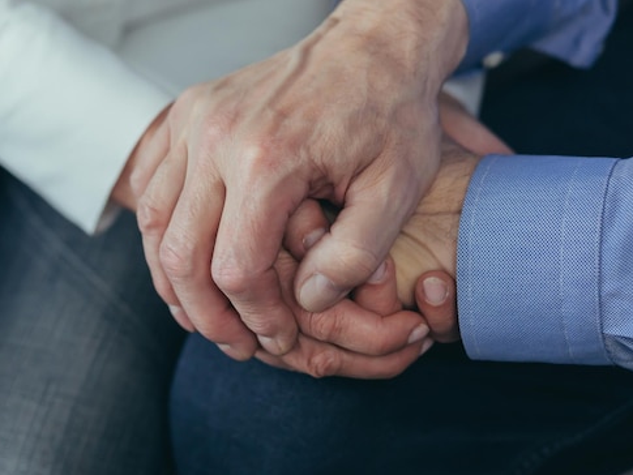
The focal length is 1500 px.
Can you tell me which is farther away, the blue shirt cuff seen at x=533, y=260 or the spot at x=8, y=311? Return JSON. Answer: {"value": "spot at x=8, y=311"}
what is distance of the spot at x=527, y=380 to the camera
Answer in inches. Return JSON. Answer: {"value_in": 30.6}
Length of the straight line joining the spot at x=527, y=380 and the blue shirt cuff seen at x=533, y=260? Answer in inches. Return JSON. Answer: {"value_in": 3.2}
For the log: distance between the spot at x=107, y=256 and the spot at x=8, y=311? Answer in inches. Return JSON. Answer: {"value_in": 2.6}
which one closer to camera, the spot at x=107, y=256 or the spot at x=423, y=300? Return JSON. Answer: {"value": "spot at x=423, y=300"}
